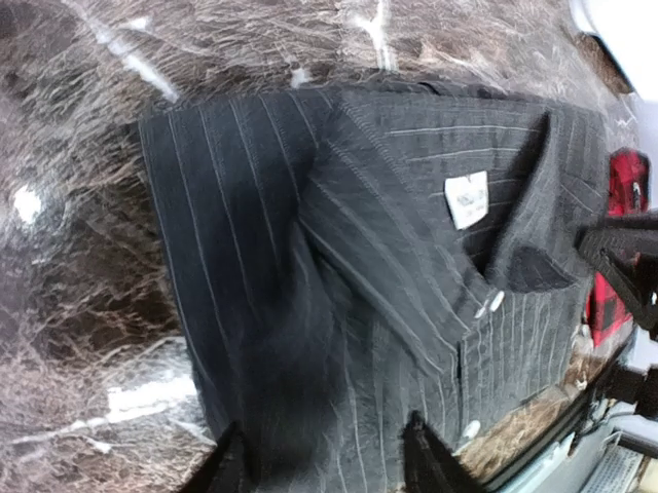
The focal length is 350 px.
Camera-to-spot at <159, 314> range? The depth is 5.3 inches.
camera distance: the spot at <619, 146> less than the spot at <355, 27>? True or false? false
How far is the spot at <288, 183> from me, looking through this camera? Somewhere near 5.4 inches.
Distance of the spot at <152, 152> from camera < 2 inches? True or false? false
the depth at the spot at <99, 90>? About 4.4 inches from the camera.
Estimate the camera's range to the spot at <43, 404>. About 4.3 inches.
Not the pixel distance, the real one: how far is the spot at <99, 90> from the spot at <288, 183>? 3.5 inches
